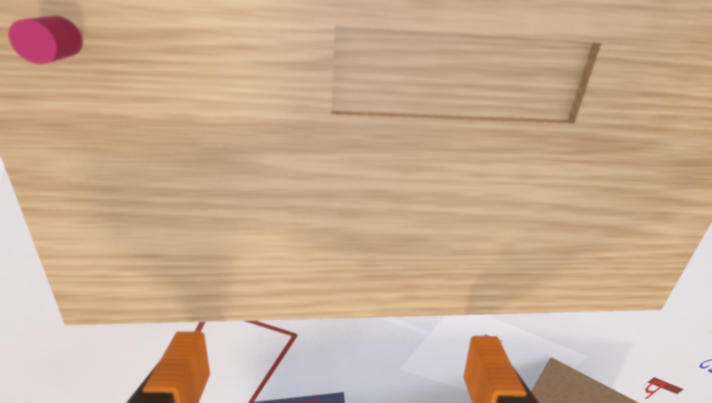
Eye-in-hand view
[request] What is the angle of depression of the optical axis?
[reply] around 61°
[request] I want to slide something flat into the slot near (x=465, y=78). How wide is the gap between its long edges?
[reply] around 2.1 cm
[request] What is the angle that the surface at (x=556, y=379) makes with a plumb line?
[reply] around 0°
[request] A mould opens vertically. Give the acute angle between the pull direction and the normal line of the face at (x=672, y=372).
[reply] around 0°
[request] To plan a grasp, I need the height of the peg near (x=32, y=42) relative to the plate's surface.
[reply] around 1.0 cm
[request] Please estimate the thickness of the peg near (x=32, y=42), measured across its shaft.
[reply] around 0.8 cm
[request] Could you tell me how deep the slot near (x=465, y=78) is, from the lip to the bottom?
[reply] around 0.3 cm
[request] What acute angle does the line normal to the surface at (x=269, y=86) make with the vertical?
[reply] around 0°
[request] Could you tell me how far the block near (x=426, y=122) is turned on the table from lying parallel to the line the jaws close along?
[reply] around 2°
